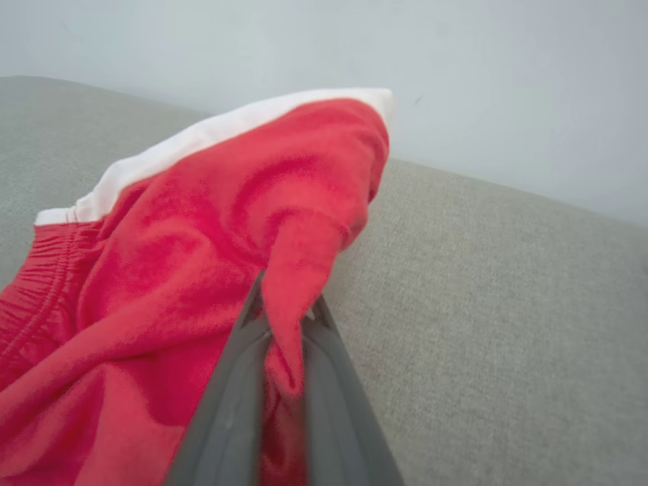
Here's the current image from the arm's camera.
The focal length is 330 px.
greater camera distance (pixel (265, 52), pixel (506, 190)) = pixel (265, 52)
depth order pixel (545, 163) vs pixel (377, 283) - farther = pixel (545, 163)
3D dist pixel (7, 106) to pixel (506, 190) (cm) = 51
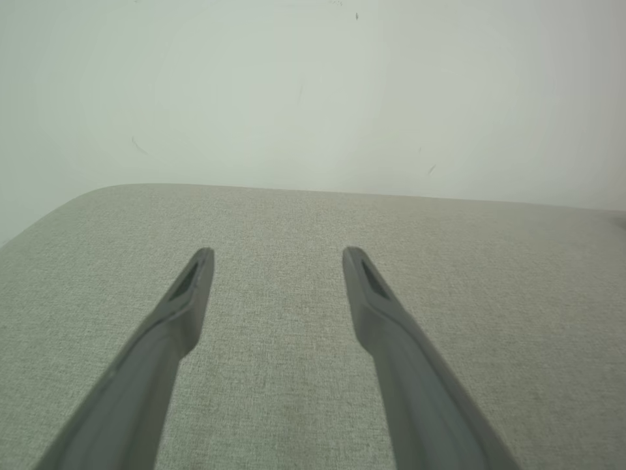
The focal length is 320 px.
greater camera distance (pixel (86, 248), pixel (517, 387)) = pixel (86, 248)
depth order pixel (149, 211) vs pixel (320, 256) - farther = pixel (149, 211)
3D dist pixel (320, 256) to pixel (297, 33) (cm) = 43
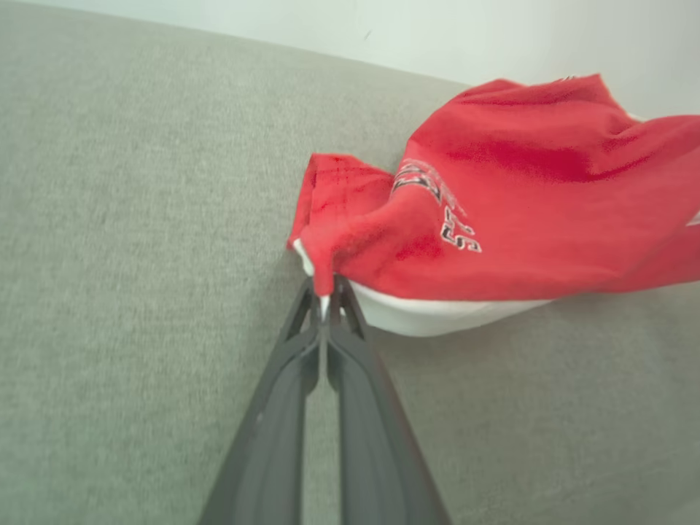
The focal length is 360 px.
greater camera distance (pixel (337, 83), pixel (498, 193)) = pixel (337, 83)
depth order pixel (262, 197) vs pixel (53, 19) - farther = pixel (53, 19)
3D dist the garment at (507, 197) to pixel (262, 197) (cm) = 14
